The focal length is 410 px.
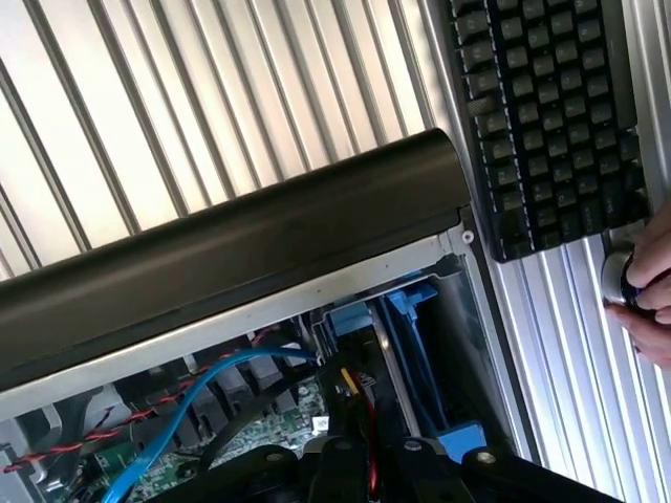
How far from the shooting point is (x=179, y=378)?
0.732ft

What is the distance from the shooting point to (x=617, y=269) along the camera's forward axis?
346 mm

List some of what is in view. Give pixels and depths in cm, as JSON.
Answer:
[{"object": "keyboard", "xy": [545, 116], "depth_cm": 29.4}]

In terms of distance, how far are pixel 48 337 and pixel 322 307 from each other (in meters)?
0.10

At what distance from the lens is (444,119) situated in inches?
12.72

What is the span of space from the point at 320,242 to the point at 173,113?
8.40 inches

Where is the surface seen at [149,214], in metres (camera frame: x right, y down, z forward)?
(-0.142, -0.032, 0.316)

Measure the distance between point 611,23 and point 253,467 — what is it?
1.188 ft

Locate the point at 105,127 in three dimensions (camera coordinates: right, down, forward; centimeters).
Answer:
(-16.9, -9.5, 30.2)

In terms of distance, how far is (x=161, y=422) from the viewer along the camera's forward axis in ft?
0.79

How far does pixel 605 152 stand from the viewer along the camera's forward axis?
0.31 m

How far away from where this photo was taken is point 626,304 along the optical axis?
0.35 m

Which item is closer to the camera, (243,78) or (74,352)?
(74,352)

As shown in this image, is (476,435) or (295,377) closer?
(476,435)

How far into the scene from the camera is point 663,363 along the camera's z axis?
1.107 ft

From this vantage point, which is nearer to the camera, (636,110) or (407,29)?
(407,29)

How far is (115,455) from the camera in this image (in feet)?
1.06

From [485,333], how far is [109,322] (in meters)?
0.15
